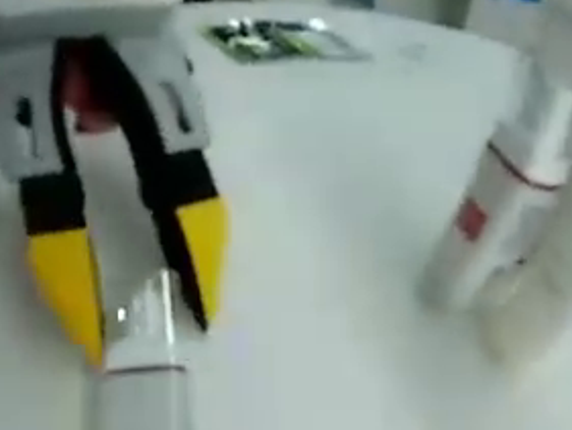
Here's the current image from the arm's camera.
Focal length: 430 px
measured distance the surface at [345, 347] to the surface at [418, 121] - 24.1 cm
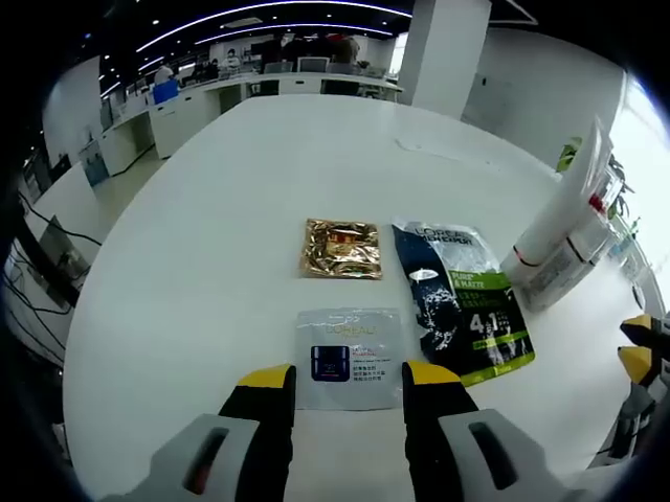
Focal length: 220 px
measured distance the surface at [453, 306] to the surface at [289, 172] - 23.7 cm
